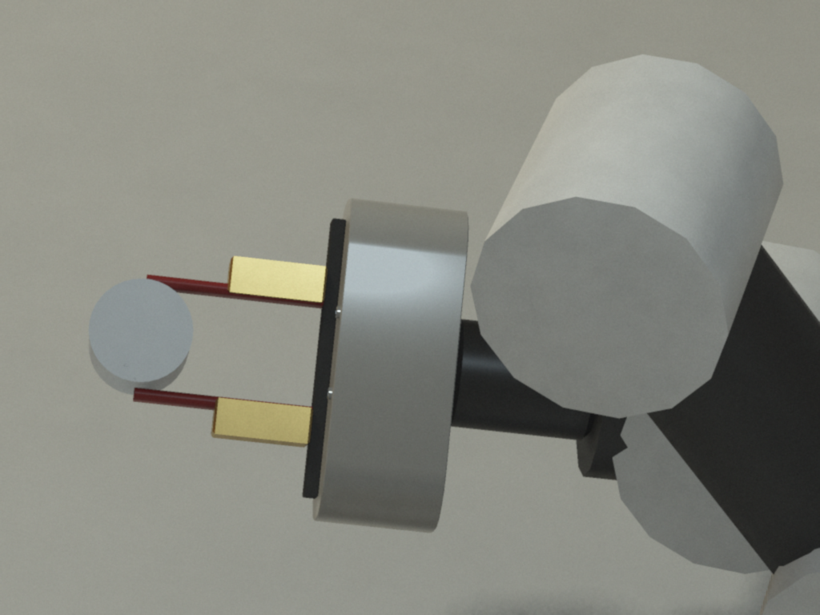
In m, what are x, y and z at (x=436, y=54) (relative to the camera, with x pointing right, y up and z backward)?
(0.015, 0.146, -1.755)

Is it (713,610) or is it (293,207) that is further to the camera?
(293,207)

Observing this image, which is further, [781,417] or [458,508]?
[458,508]

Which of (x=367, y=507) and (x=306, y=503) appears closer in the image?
(x=367, y=507)

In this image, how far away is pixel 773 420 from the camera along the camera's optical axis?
3.816 feet

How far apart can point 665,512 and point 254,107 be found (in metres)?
0.51

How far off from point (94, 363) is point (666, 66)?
27.9 cm

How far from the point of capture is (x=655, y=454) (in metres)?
1.26

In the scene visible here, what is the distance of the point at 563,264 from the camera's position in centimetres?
112.5

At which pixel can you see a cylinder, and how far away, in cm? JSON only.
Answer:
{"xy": [139, 335], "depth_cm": 124.8}

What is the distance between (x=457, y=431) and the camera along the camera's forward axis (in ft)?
4.80

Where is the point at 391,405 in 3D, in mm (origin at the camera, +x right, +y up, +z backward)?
(-8, -40, -1253)

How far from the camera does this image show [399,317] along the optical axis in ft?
4.13

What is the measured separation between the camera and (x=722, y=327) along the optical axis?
1.12 m

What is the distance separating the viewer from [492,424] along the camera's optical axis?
50.30 inches

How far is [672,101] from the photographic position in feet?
3.81

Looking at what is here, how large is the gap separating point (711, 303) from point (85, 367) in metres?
0.47
